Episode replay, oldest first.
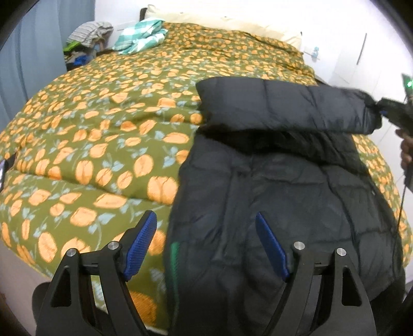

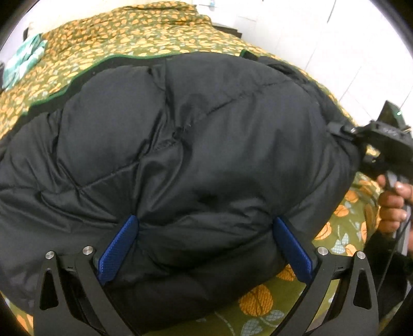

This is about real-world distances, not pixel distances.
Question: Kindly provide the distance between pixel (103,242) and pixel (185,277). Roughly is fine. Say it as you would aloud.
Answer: two inches

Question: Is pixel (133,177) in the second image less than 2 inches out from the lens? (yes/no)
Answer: no

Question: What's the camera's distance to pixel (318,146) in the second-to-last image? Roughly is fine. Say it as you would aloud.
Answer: nine inches

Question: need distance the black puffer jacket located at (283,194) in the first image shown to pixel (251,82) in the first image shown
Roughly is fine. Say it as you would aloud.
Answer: nine inches

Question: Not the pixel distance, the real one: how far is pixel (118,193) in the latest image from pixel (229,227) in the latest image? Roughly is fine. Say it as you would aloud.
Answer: three inches

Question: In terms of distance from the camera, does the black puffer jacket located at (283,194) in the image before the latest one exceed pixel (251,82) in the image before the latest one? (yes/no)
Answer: no

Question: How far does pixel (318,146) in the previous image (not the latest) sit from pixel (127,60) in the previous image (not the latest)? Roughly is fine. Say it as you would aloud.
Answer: thirty-nine inches

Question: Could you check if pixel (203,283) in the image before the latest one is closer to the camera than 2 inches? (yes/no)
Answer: no

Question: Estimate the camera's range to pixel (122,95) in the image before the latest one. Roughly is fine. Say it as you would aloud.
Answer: fifteen inches

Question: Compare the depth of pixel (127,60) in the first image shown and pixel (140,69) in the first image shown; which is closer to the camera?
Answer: pixel (140,69) in the first image shown

